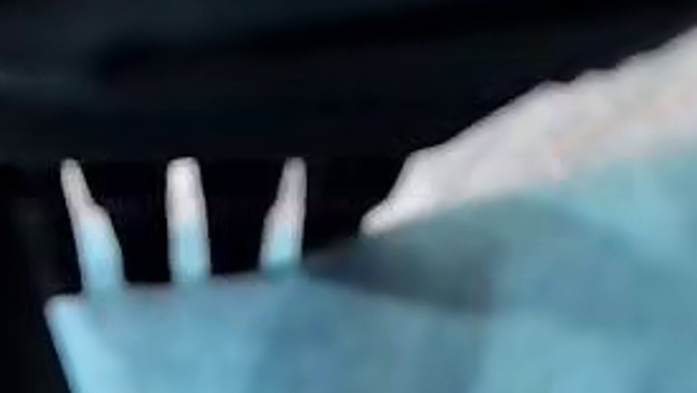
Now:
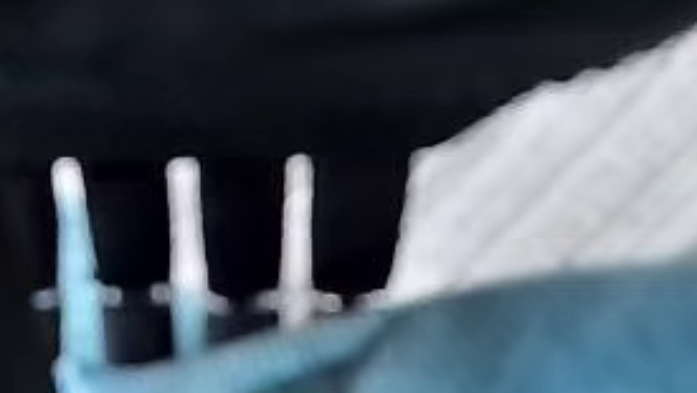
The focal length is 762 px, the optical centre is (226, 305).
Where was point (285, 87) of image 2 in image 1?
on the gripper
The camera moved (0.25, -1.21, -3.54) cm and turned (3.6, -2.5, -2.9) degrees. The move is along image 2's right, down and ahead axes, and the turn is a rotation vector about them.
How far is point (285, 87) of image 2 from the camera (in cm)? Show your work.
In image 1: it moves with the camera, so can't triangulate
Depth by eye ≈ 6.1 cm
